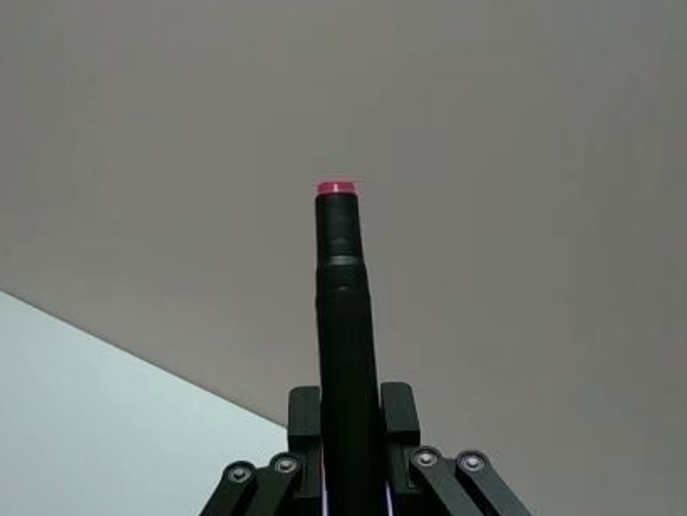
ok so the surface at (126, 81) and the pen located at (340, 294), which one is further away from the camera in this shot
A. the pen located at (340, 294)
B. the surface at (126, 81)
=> B
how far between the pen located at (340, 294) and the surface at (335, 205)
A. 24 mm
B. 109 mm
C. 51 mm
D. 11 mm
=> A
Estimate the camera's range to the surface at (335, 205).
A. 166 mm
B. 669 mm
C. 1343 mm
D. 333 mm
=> A
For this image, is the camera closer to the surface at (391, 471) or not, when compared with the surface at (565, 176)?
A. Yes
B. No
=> A
